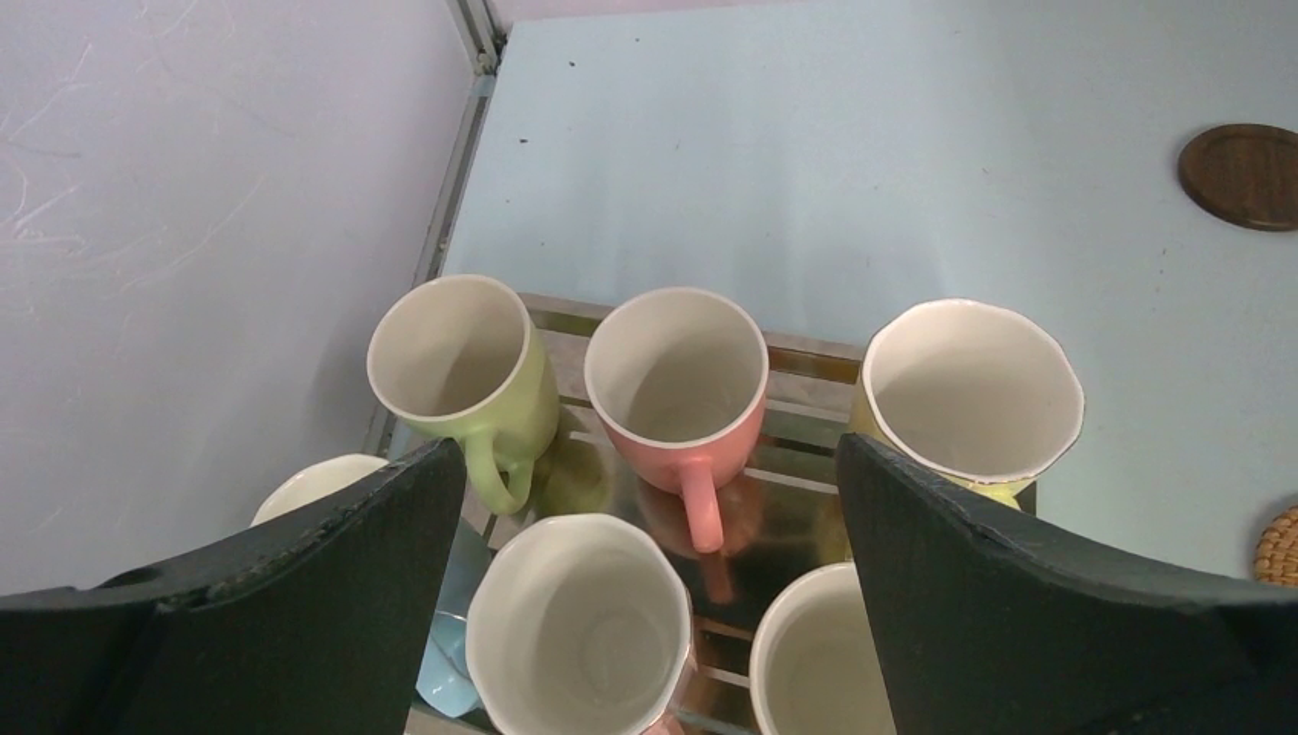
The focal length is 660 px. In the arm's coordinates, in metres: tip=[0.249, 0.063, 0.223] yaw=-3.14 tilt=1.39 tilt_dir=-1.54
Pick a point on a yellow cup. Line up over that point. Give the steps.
Yellow cup: at (971, 397)
Spot straight below the gripper: (711, 613)
Gap right in the picture ≈ 0.129 m
Gap up in the picture ≈ 0.082 m
Picture right, in the arm's axes = (cos(yaw), sin(yaw)) = (cos(-3.14), sin(-3.14)) = (-1.000, -0.002)
Picture up, in the arm's axes = (-sin(yaw), cos(yaw)) = (0.002, -1.000)
Move = gap right × picture right + gap up × picture up = 0.129 × (-1.000, -0.002) + 0.082 × (0.002, -1.000) = (-0.129, -0.082) m
Target = tip + move = (0.249, 0.063) + (-0.129, -0.082) = (0.120, -0.019) m
Distance to move = √((-0.129)² + (-0.082)²) = 0.153 m
Lined up before moving (within 0.02 m)? 0.153 ≥ 0.02, so no
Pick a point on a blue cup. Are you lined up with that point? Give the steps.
Blue cup: at (444, 685)
Spot straight below the gripper: (711, 613)
Gap right in the picture ≈ -0.094 m
Gap up in the picture ≈ -0.040 m
Picture right, in the arm's axes = (cos(yaw), sin(yaw)) = (cos(-3.14), sin(-3.14)) = (-1.000, -0.002)
Picture up, in the arm's axes = (-sin(yaw), cos(yaw)) = (0.002, -1.000)
Move = gap right × picture right + gap up × picture up = -0.094 × (-1.000, -0.002) + (-0.040) × (0.002, -1.000) = (0.094, 0.040) m
Target = tip + move = (0.249, 0.063) + (0.094, 0.040) = (0.343, 0.103) m
Distance to move = √(0.094² + 0.040²) = 0.102 m
Lined up (within 0.02 m)? 0.102 ≥ 0.02, so no
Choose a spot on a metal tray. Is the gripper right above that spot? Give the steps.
Metal tray: at (781, 512)
Spot straight below the gripper: (711, 613)
Gap right in the picture ≈ 0.040 m
Gap up in the picture ≈ 0.051 m
Picture right, in the arm's axes = (cos(yaw), sin(yaw)) = (cos(-3.14), sin(-3.14)) = (-1.000, -0.002)
Picture up, in the arm's axes = (-sin(yaw), cos(yaw)) = (0.002, -1.000)
Move = gap right × picture right + gap up × picture up = 0.040 × (-1.000, -0.002) + 0.051 × (0.002, -1.000) = (-0.040, -0.051) m
Target = tip + move = (0.249, 0.063) + (-0.040, -0.051) = (0.209, 0.012) m
Distance to move = √((-0.040)² + (-0.051)²) = 0.065 m
Lined up (within 0.02 m)? 0.065 ≥ 0.02, so no
